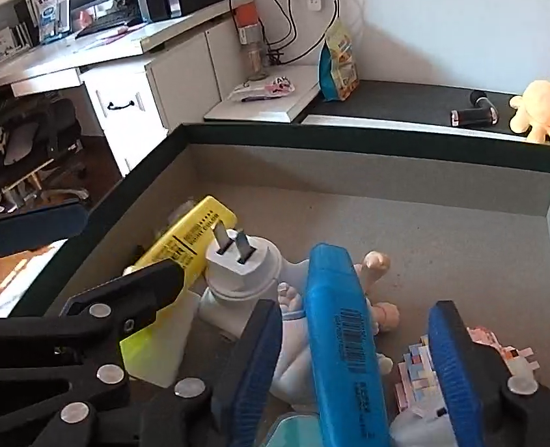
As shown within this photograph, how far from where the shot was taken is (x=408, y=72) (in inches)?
45.98

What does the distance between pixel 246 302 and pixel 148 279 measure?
50 mm

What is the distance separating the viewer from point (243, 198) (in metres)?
0.304

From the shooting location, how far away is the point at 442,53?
1074 mm

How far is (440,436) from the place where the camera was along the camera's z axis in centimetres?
10.1

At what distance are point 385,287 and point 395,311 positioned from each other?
0.028m

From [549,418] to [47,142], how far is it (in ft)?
5.961

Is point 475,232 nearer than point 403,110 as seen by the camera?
Yes

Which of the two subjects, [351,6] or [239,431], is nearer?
[239,431]

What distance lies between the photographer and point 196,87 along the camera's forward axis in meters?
1.116

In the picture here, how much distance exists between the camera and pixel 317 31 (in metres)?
1.200

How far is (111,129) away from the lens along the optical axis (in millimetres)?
1150

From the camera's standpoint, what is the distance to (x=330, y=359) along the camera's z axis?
137 mm

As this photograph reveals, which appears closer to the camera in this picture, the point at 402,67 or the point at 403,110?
the point at 403,110

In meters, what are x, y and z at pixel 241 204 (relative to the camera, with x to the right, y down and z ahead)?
(-0.025, -0.014, 0.299)

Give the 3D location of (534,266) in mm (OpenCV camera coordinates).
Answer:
(151, 27, 200)

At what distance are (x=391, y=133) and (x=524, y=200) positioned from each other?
0.327 feet

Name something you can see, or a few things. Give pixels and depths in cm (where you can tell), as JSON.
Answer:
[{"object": "yellow highlighter", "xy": [178, 254]}, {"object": "blue highlighter", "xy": [350, 361], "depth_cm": 13.5}]
